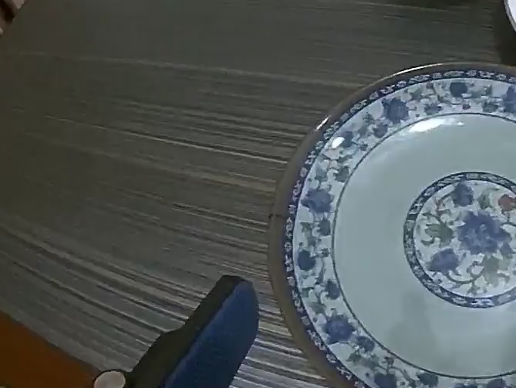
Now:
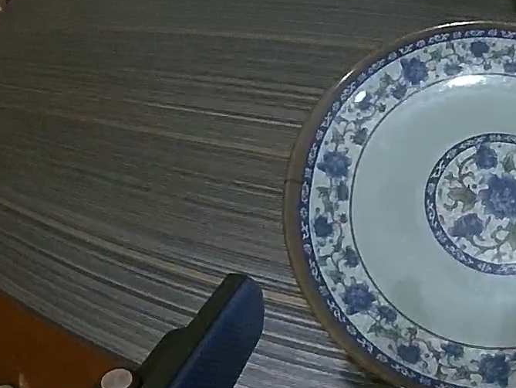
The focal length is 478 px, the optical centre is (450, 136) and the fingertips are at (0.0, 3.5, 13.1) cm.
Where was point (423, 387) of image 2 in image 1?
out of view
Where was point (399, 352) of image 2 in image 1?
[377, 380]
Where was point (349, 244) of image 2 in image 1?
[331, 277]
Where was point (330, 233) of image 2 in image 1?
[312, 267]
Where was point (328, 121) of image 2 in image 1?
[312, 159]
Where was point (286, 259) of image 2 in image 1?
[270, 290]
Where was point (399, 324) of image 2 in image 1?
[377, 353]
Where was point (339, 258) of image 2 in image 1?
[321, 290]
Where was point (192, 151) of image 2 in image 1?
[182, 184]
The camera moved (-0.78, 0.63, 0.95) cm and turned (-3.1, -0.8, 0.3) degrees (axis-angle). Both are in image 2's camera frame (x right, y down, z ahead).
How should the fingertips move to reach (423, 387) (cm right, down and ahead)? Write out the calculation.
Same point in image 1: out of view, so can't triangulate
Estimated depth ≈ 17.2 cm
Right of the camera ≈ -1.1 cm
Down from the camera ≈ 10.0 cm
From the fingertips = (right, down, depth) - fingertips = (-1.1, 10.0, 17.2) - (0.0, 3.5, 13.1) = (-1.1, 6.5, 4.1) cm
If I closed now, would that point be between the fingertips? no
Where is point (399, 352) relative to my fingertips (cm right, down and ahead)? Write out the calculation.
Same point in image 1: (377, 380)
Lens distortion: too large to triangulate
Estimated depth ≈ 18.3 cm
Right of the camera ≈ -2.1 cm
Down from the camera ≈ 8.9 cm
From the fingertips = (right, down, depth) - fingertips = (-2.1, 8.9, 18.3) - (0.0, 3.5, 13.1) = (-2.1, 5.4, 5.2) cm
If I closed now, would that point be between the fingertips? no
